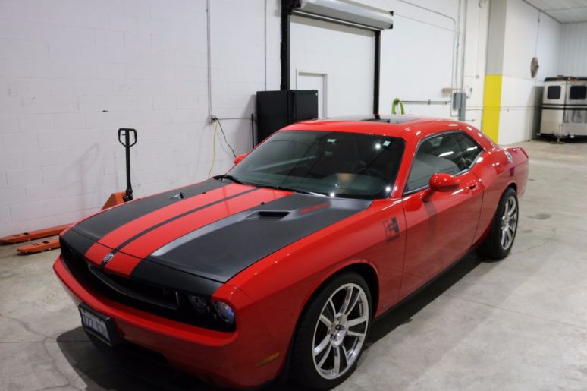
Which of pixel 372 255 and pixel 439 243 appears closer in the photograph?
pixel 372 255

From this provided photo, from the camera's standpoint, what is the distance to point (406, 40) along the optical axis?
10126mm

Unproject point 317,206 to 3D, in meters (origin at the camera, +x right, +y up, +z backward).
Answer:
(0.13, -0.06, -2.52)

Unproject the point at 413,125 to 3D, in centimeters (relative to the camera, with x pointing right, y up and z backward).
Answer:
(80, 47, -321)

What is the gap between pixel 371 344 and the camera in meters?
2.73

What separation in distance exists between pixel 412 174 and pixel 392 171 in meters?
0.16

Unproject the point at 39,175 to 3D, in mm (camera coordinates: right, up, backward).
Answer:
(-2637, 204, -4963)

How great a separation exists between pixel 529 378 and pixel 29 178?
474cm

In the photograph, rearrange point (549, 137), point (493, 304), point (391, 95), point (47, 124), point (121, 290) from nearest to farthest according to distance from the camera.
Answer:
1. point (121, 290)
2. point (493, 304)
3. point (47, 124)
4. point (391, 95)
5. point (549, 137)

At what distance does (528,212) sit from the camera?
6050mm

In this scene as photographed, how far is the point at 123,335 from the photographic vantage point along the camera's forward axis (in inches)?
79.1

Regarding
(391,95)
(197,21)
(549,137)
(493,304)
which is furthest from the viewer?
(549,137)

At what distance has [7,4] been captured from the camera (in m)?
4.54

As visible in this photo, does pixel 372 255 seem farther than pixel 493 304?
No

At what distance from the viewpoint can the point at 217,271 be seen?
189 cm

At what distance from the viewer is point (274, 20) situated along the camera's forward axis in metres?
7.10

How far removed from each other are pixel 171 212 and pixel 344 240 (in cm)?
96

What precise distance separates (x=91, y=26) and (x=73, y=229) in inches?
134

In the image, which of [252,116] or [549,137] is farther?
[549,137]

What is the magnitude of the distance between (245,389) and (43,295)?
7.58 feet

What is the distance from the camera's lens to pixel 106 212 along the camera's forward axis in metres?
2.75

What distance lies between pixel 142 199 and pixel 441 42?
10.3 m

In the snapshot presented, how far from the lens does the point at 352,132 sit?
3.18 meters
